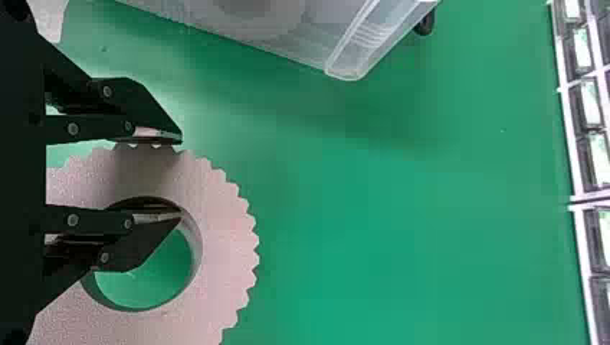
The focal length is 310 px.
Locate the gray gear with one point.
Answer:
(222, 230)

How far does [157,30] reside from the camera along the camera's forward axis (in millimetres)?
273

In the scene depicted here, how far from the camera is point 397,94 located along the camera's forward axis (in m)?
0.344

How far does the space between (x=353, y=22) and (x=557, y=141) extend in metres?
0.353

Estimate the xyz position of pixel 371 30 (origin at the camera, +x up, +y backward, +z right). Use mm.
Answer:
(118, -251, 53)

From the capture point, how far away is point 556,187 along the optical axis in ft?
1.278

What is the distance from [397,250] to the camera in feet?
0.971

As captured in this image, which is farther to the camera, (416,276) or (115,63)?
(416,276)

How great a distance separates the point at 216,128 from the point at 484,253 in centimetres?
30.0

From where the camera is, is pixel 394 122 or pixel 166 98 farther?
pixel 394 122

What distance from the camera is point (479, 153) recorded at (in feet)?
1.190

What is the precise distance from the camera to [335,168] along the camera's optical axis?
0.972 ft

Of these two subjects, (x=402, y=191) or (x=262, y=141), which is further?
(x=402, y=191)

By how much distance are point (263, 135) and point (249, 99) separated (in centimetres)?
3.7

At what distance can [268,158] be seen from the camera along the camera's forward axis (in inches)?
10.92

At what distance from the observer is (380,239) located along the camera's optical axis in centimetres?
29.4

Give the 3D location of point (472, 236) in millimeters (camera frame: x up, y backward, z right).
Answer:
(-65, -329, 177)

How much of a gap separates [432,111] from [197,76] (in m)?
0.254
